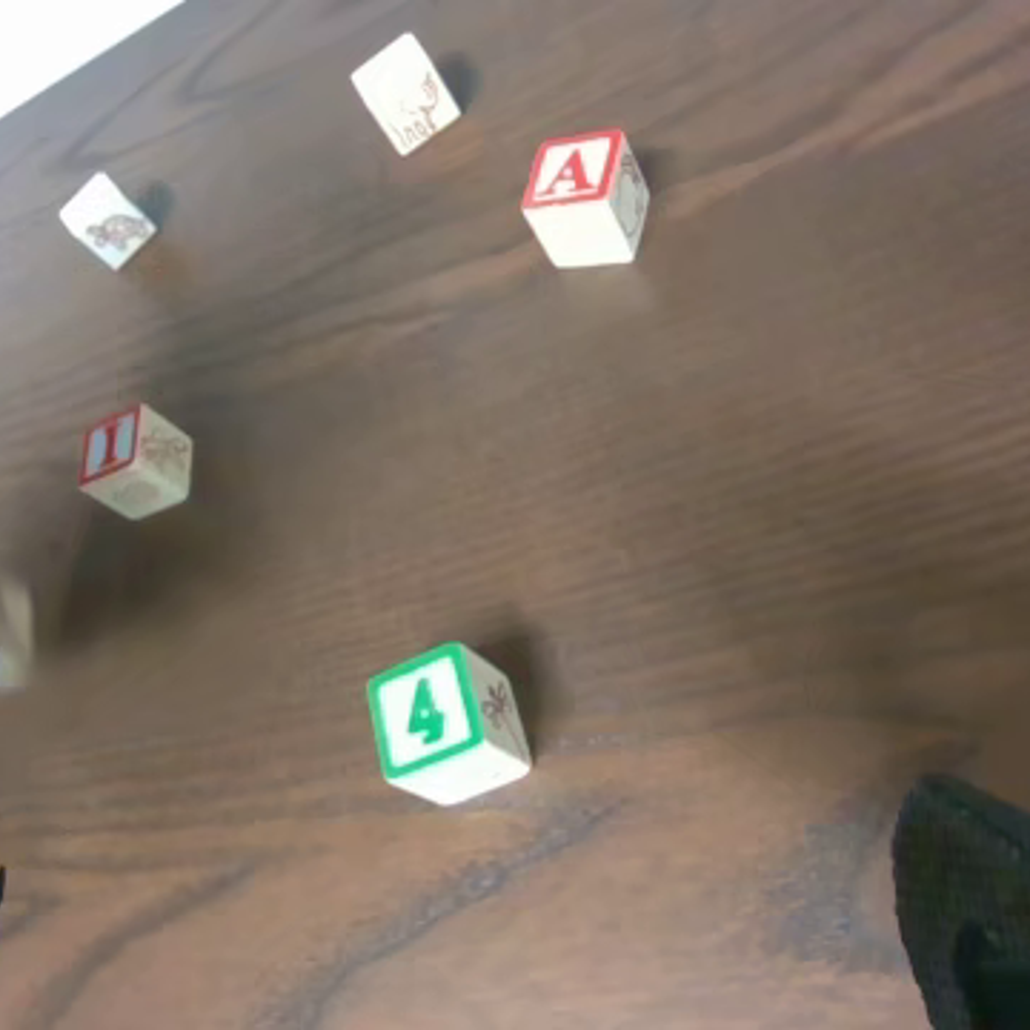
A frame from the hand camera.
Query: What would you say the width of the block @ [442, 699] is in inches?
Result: 1.5
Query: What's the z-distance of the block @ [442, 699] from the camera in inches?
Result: 9.3
